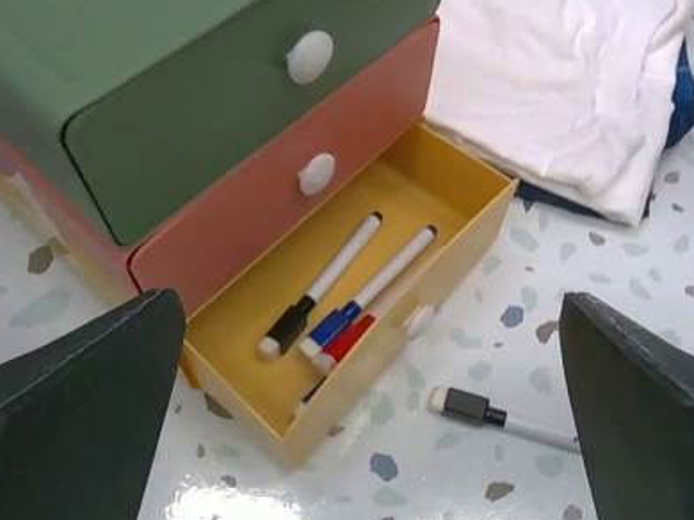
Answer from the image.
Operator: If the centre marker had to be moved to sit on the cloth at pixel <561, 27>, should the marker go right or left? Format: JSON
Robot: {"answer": "right"}
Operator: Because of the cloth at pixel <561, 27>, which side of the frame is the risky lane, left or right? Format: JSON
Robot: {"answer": "right"}
